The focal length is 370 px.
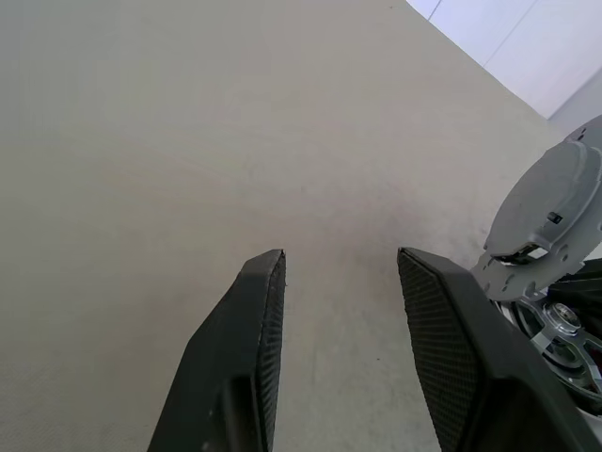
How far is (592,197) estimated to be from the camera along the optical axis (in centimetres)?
13.3

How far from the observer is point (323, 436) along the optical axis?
132mm

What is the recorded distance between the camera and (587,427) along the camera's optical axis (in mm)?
56

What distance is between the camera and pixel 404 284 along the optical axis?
102 mm

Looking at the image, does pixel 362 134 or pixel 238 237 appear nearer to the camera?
pixel 238 237

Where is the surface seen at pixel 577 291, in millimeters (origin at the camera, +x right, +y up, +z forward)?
(143, -33, 190)

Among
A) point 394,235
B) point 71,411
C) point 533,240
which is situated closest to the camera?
point 71,411

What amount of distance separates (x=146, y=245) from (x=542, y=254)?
16.6cm

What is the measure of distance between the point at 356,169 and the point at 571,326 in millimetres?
152

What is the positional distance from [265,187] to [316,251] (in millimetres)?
47

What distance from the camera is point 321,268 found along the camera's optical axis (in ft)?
0.608

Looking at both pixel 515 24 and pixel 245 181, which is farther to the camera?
pixel 515 24

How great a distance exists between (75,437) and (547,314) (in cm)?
20.8

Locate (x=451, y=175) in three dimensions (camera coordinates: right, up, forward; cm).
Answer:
(12.6, 4.5, 31.1)

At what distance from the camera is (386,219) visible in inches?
9.21

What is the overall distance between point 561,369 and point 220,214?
182 mm

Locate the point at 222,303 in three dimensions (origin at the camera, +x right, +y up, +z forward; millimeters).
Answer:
(-15, -15, 72)

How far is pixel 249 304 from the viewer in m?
0.071

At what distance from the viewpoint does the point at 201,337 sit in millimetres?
66

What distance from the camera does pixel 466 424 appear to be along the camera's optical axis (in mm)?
63

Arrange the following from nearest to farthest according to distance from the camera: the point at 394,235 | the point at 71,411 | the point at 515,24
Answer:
1. the point at 71,411
2. the point at 394,235
3. the point at 515,24

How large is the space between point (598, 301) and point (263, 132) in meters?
0.209

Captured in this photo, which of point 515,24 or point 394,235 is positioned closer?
point 394,235
